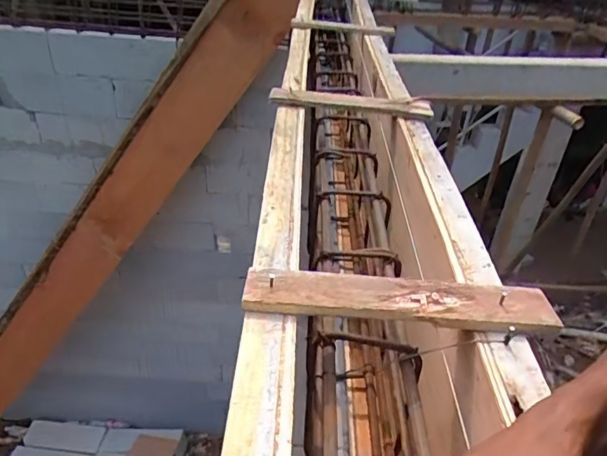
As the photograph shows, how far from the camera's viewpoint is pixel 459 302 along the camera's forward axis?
1.547 feet

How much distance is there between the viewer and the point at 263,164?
237.3 centimetres

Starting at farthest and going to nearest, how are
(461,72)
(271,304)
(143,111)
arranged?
(461,72)
(143,111)
(271,304)

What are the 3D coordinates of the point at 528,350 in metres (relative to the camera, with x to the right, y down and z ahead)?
(0.199, 0.108, 0.440)

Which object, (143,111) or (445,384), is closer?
(445,384)

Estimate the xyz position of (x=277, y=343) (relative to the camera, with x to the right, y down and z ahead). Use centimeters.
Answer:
(-2.3, 10.0, 42.9)

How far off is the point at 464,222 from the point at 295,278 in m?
0.24

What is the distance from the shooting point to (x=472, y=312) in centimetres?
46.0

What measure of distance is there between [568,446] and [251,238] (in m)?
2.44

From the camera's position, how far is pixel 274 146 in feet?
2.39

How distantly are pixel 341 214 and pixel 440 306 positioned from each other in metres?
0.65

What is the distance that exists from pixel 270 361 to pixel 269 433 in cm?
6.8

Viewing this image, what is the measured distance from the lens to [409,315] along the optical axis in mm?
457

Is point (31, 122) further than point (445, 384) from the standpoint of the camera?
Yes

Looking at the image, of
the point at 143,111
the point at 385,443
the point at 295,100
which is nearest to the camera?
the point at 385,443

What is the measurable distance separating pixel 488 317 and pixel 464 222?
0.577 feet

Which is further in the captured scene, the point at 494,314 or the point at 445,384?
the point at 445,384

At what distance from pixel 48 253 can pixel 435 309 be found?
2.58 metres

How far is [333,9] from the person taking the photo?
1723 millimetres

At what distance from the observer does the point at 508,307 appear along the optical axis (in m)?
0.47

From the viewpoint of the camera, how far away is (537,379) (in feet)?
1.37

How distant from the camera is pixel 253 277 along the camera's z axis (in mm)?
479

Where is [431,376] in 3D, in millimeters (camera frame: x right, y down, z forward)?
(134, 155, 522)
